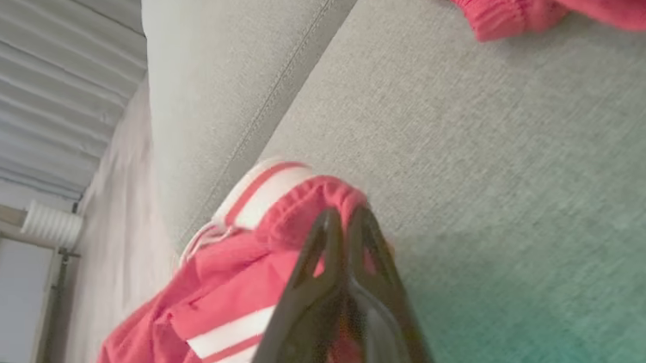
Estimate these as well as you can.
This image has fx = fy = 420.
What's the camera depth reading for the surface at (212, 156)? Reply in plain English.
Somewhere near 1.7 ft.
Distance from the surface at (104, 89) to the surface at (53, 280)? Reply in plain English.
It's about 5.1 ft.
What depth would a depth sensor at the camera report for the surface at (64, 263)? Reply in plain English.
That's 10.0 ft.
